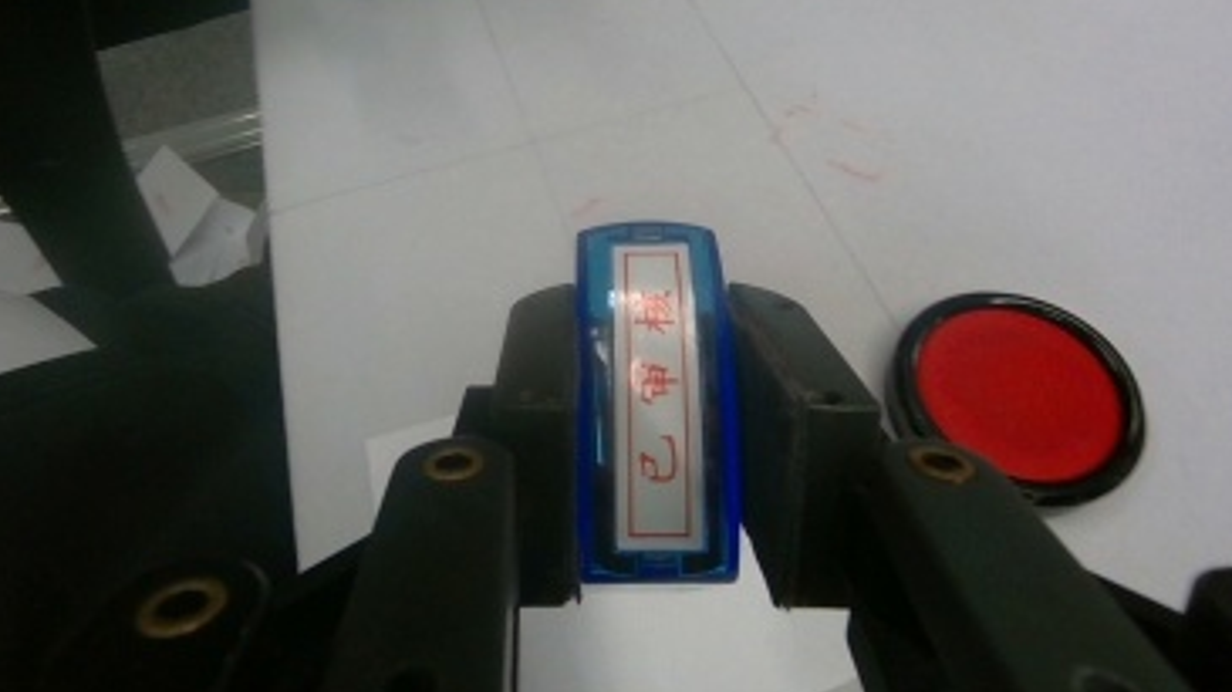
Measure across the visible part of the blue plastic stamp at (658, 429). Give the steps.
Physical size ≈ 4.4 cm
Edge pixels: (655, 223), (661, 578)
Apparent size = √((661 - 655)² + (578 - 223)²) = 355 px
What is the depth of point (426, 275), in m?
0.27
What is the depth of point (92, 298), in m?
0.35
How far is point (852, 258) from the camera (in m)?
0.26
